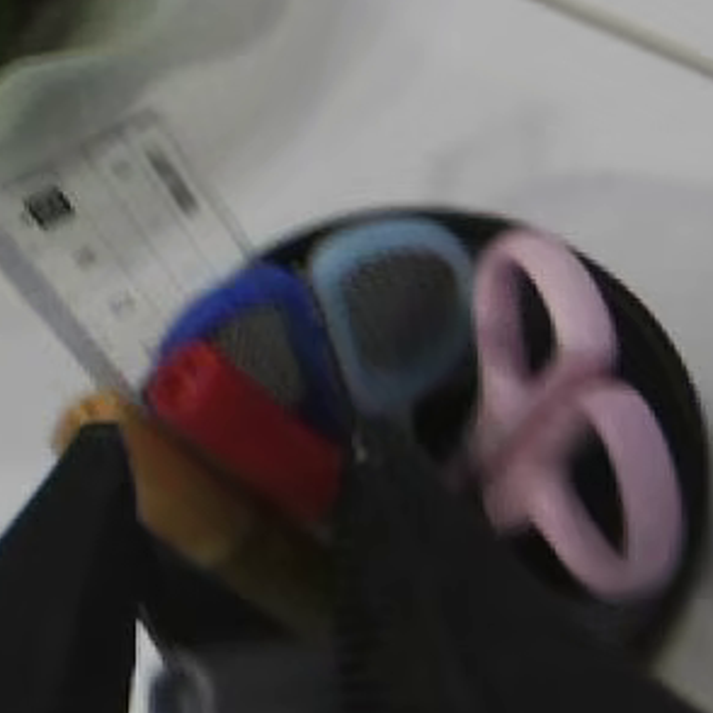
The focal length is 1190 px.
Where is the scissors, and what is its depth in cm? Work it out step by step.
Pixel: (534, 420)
Edges: (485, 250), (624, 597)
Apparent size = √((624 − 485)² + (597 − 250)²) = 374 px
True size ≈ 4.9 cm
Depth = focal length × true size / apparent size = 1190 × 4.9 / 374 = 15.6 cm
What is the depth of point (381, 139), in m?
0.306
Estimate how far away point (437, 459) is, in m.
0.199
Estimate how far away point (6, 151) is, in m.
0.344
